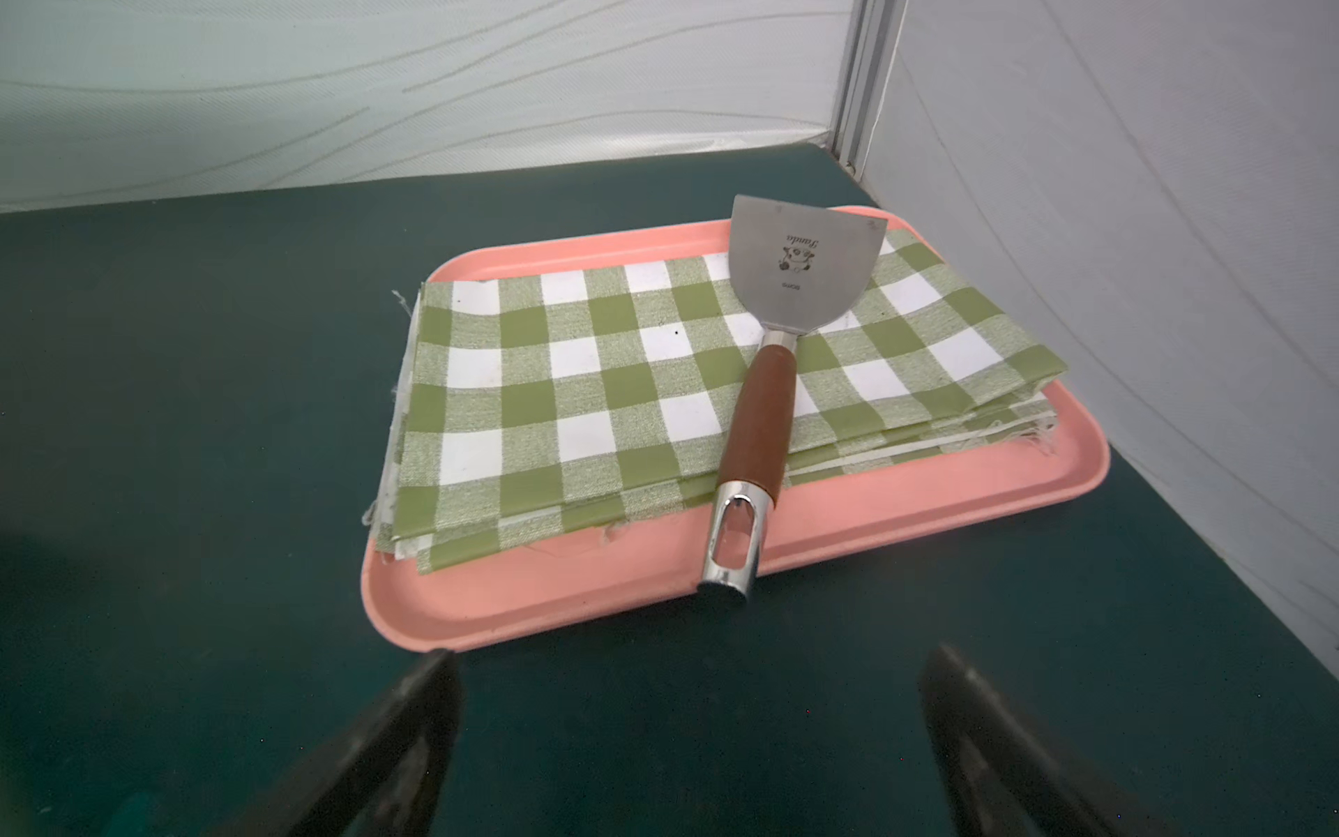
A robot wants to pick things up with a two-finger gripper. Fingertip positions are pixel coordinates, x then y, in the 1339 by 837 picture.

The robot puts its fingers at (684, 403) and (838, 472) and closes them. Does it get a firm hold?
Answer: Yes

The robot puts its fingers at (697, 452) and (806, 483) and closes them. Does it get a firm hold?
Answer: Yes

